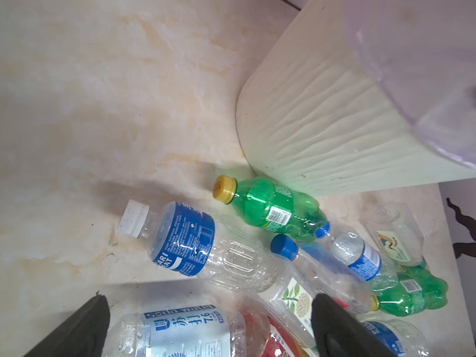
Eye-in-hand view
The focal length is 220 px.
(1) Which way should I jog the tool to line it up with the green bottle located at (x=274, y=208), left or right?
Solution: Right.
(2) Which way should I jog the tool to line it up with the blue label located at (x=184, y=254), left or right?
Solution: Left.
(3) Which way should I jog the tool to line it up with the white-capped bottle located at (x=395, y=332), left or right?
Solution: Right.
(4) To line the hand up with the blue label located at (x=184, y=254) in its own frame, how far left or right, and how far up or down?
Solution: Left: 2.0 cm and down: 5.8 cm.
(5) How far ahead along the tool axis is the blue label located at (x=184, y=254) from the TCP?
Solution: About 9.4 cm.
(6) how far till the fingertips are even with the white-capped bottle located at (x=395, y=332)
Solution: About 13.4 cm.
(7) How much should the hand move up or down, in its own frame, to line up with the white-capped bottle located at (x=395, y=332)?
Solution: Down: 24.4 cm.
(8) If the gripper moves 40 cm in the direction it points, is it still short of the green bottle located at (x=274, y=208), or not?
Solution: No.
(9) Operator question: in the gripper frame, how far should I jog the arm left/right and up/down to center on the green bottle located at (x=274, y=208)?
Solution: Right: 8.3 cm and down: 5.2 cm.
